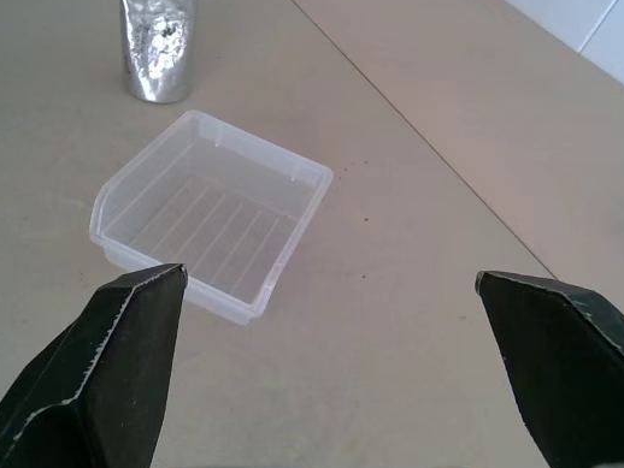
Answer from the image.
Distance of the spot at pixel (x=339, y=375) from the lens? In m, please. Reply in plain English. Roughly 0.255m.
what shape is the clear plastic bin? It's a shallow, roughly rectangular open-top tray with one corner cut at an angle.
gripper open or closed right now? Open, jaws wide apart.
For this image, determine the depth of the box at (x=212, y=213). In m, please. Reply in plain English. Its depth is about 0.311m.
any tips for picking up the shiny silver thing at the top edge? Grip it gently around its sides and keep it upright, since the crinkled foil-like surface could dent or tear.
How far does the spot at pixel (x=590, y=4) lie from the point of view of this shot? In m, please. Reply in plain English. The camera is 0.682m from the spot at pixel (x=590, y=4).
